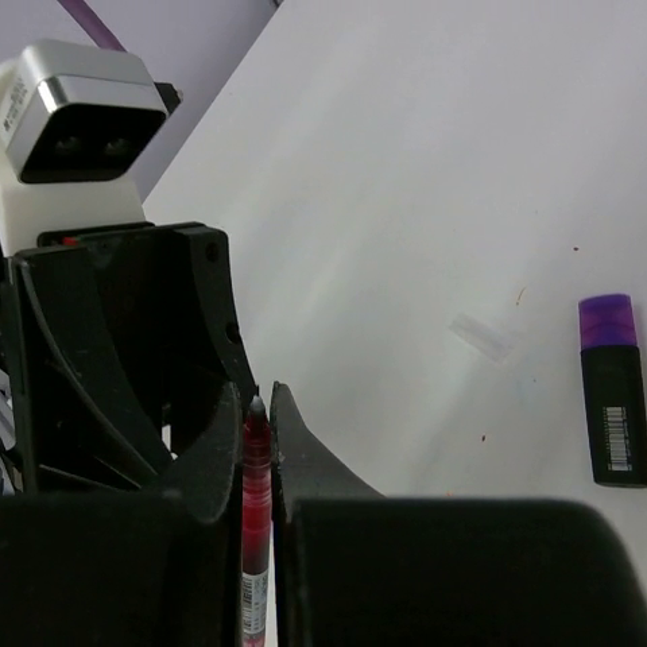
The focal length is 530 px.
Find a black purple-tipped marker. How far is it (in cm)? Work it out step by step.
Location: (616, 394)
Edge pixels: (605, 296), (622, 487)
Span in pixels = √((622 - 605)² + (487 - 296)²) = 192 px
Physical span ≈ 10.5 cm
Distance = focal length · physical span / span in pixels = 530 · 10.5 / 192 = 29.0 cm
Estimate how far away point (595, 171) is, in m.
0.353
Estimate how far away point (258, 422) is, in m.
0.114
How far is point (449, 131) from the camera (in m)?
0.450
